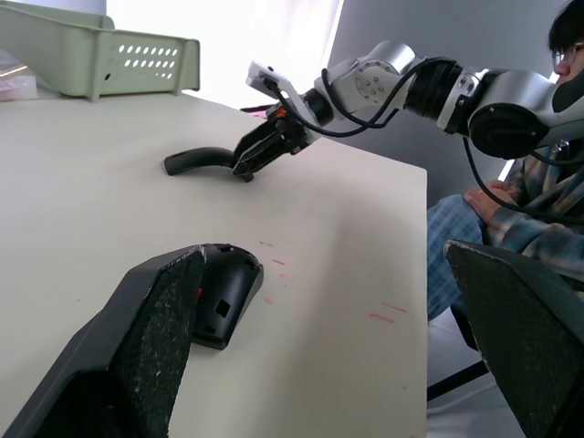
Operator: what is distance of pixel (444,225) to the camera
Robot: Approximately 34.8 in.
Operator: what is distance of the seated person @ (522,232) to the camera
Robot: Approximately 32.1 in.
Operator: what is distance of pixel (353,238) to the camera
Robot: Approximately 15.3 in.
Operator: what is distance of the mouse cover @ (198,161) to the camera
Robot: Approximately 16.9 in.
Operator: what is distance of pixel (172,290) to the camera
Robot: Approximately 3.0 in.
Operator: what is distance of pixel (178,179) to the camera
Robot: Approximately 16.1 in.
